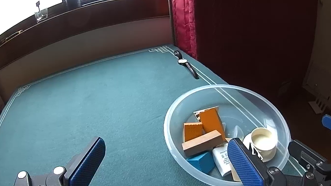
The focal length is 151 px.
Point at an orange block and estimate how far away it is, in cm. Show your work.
Pixel: (192, 131)
Endpoints: (183, 132), (204, 130)
Apparent size = √((204 - 183)² + (132 - 130)²) = 21 px
True size ≈ 3.4 cm
Distance = focal length × true size / apparent size = 151 × 3.4 / 21 = 24.4 cm
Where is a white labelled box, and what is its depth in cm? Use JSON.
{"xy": [222, 158], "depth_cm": 19.0}
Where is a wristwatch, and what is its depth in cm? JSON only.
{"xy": [187, 66], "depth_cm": 44.4}
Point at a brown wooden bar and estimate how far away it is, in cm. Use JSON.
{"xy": [202, 143], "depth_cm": 20.4}
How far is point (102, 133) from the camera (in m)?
0.27
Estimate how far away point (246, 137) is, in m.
0.23
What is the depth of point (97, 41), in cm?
57.9
